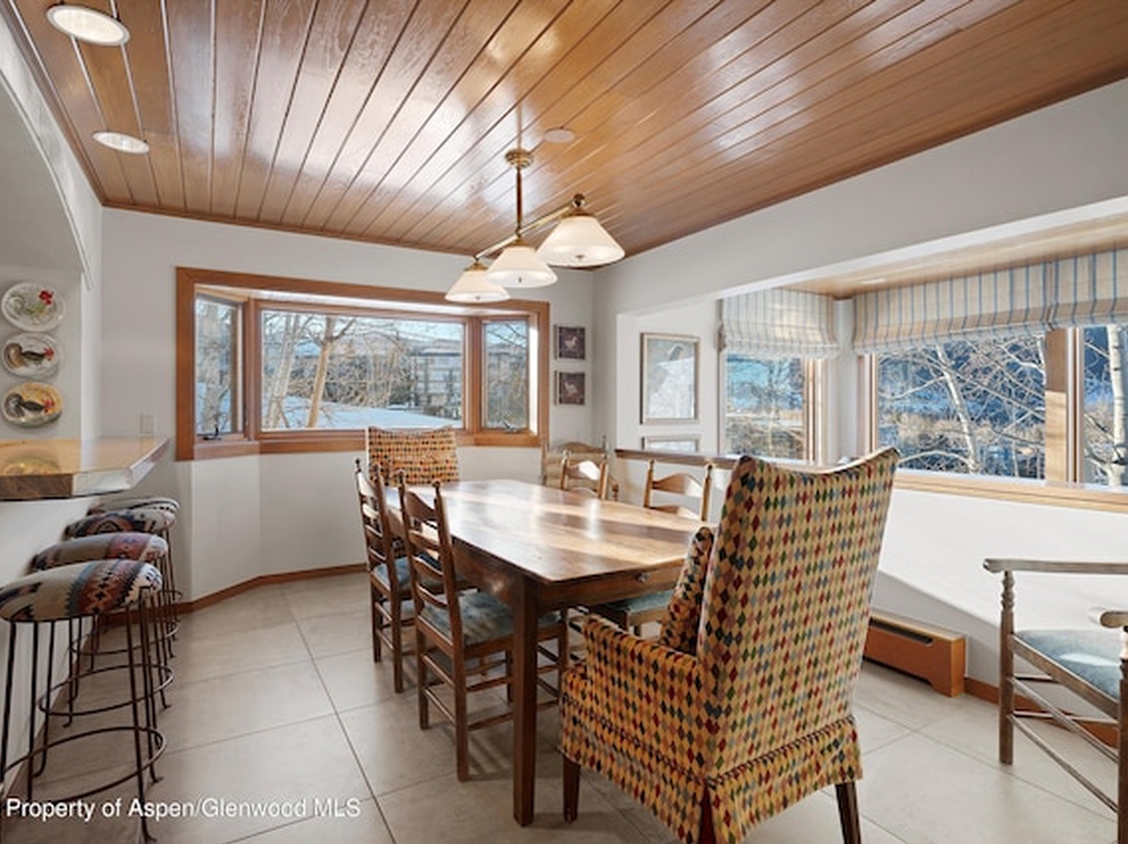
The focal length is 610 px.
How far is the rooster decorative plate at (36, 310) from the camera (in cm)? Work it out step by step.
Edges: (0, 306), (65, 307)
Physical size ≈ 31.0 cm
Size in the image = sqrt((65 - 0)^2 + (307 - 306)^2) = 65 px
Depth = focal length * physical size / size in the image = 610 * 31.0 / 65 = 290.9 cm
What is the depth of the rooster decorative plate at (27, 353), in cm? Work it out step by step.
Edges: (1, 356), (60, 356)
Physical size ≈ 27.6 cm
Size in the image = 60 - 1 = 59 px
Depth = focal length * physical size / size in the image = 610 * 27.6 / 59 = 285.4 cm
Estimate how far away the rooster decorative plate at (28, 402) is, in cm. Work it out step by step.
Edges: (1, 405), (63, 405)
Physical size ≈ 28.9 cm
Size in the image = 63 - 1 = 62 px
Depth = focal length * physical size / size in the image = 610 * 28.9 / 62 = 284.3 cm
